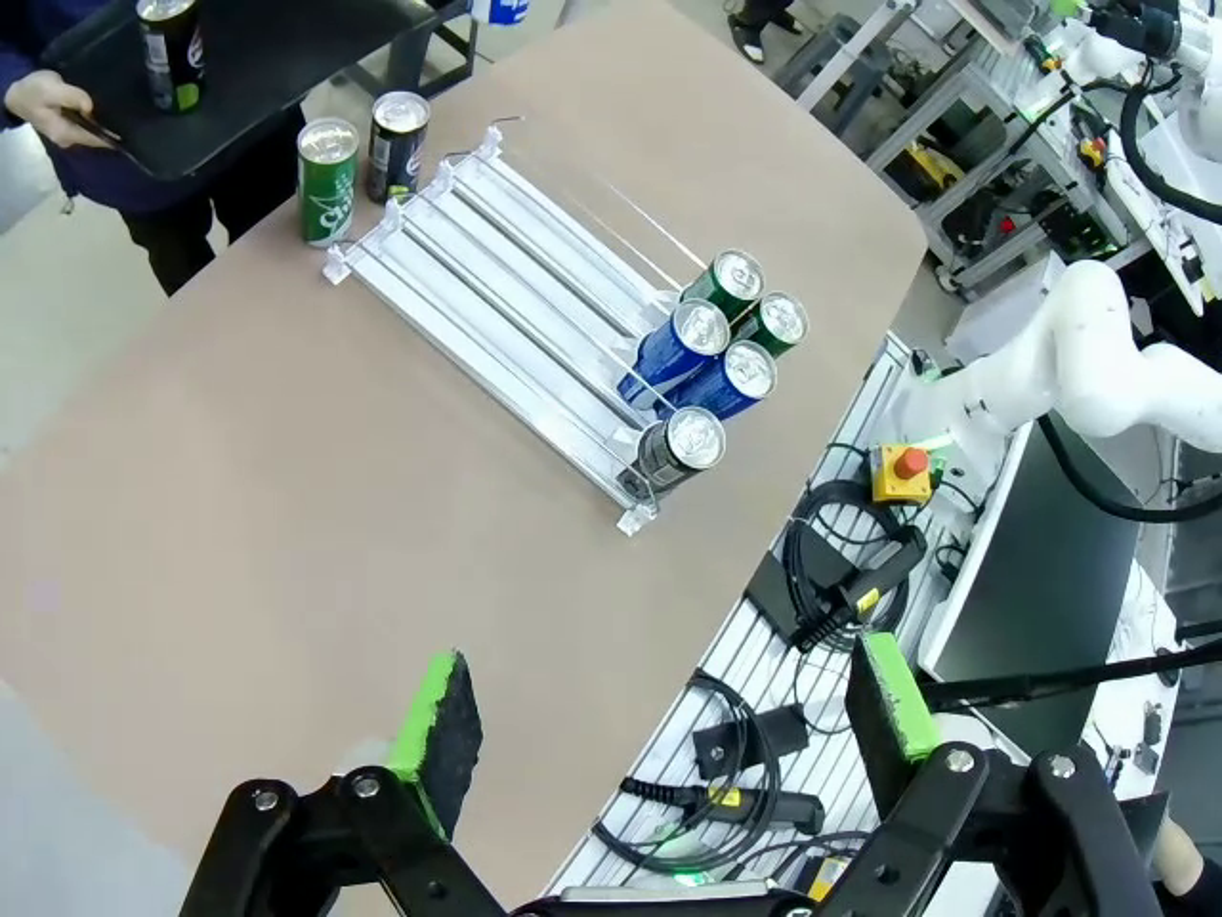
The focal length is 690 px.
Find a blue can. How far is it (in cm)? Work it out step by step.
Pixel: (694, 335)
Edges: (650, 333), (687, 371)
Size in pixels = sqrt((687 - 650)**2 + (371 - 333)**2) = 53 px
True size ~ 4.6 cm
Depth = focal length * true size / size in pixels = 690 * 4.6 / 53 = 59.9 cm
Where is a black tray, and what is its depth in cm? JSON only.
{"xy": [270, 48], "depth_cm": 50.6}
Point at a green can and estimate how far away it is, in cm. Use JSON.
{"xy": [329, 142], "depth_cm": 48.8}
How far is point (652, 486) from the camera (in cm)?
58.4
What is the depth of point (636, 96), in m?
0.804
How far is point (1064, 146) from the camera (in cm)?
171.2
